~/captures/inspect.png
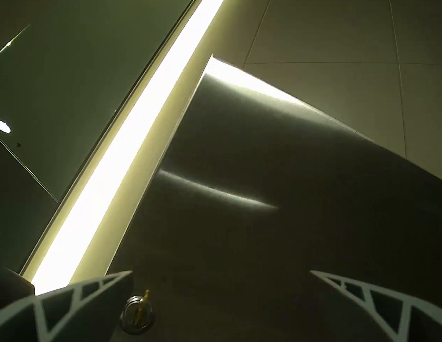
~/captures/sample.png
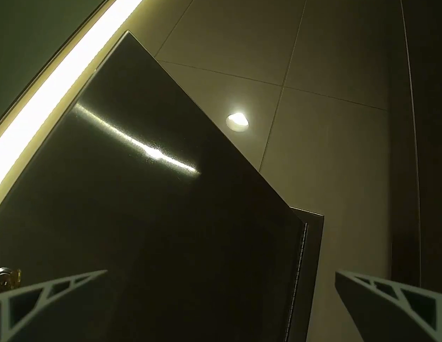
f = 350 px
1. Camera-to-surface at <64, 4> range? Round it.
83 centimetres
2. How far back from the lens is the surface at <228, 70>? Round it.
75 centimetres
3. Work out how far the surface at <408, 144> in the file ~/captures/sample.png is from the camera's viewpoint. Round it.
35 centimetres
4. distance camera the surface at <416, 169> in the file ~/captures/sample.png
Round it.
32 centimetres
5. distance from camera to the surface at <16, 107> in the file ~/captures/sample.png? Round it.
61 centimetres
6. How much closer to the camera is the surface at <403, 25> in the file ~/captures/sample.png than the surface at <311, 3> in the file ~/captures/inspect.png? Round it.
35 centimetres
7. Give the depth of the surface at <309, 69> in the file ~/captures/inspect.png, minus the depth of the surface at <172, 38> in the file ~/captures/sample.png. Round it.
-16 centimetres
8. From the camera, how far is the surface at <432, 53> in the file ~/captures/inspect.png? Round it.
61 centimetres
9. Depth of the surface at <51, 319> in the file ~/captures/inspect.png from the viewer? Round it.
8 centimetres
